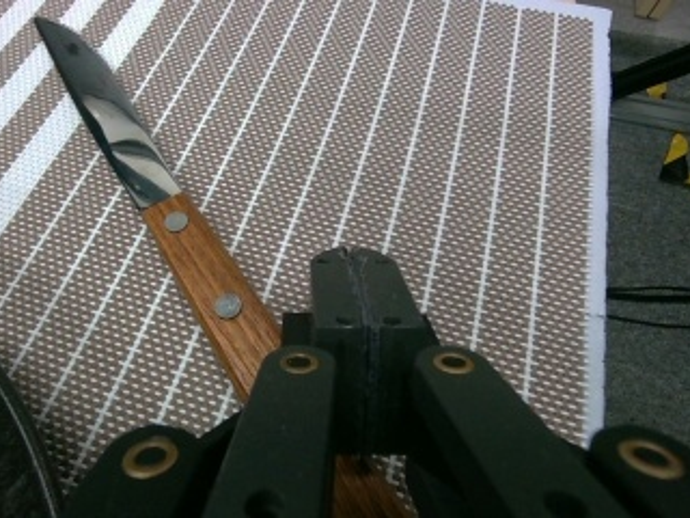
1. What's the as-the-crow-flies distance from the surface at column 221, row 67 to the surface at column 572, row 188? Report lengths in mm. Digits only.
115
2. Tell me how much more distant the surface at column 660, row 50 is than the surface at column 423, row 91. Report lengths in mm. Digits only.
947
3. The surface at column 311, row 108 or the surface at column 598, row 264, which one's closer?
surface at column 598, row 264
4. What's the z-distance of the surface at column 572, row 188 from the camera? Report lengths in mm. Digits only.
135
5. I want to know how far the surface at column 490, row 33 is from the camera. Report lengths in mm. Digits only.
165
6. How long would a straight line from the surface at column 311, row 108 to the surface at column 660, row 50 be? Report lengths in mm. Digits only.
1261
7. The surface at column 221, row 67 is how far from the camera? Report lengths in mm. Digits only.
152
